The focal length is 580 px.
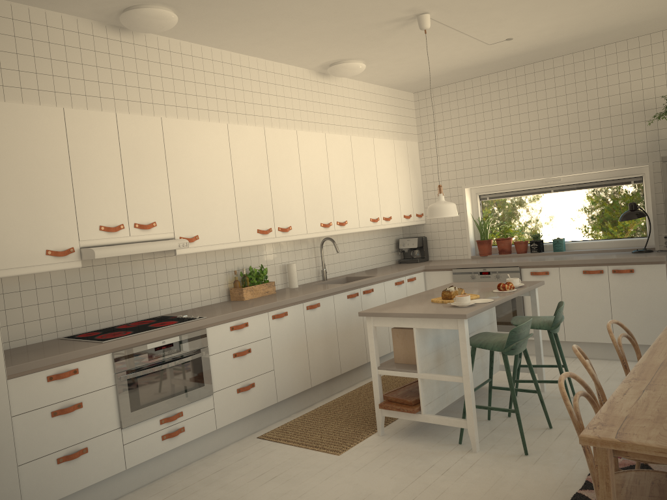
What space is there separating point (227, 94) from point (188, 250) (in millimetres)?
1279

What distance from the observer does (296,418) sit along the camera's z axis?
14.7ft

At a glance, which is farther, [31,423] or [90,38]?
[90,38]

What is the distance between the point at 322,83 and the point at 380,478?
357 cm

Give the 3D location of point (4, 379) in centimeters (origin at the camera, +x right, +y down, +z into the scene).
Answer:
(-162, 66, 284)

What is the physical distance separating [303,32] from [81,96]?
1.65 meters

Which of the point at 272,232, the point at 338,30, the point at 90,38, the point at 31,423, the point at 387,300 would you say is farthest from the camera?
the point at 387,300

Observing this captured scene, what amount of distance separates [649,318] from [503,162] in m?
2.14

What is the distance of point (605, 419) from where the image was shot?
1.87 meters

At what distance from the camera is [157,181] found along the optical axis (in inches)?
154

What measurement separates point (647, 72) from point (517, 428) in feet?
11.6

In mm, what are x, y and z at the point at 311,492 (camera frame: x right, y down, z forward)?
(-122, 1376, 3220)

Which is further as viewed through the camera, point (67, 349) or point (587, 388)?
point (67, 349)

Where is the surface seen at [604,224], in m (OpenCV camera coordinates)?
(2.71, -0.21, 5.77)

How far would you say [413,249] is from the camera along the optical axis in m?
6.67

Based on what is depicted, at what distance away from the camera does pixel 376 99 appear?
20.1 feet

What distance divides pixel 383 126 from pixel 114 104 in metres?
3.19

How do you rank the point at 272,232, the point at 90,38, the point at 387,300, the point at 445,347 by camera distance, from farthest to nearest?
the point at 387,300 > the point at 272,232 > the point at 445,347 > the point at 90,38

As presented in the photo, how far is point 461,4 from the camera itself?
13.1 ft

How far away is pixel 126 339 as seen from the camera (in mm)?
3389

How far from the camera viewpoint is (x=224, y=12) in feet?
12.1

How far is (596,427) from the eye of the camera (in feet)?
5.96

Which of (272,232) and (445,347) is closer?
(445,347)
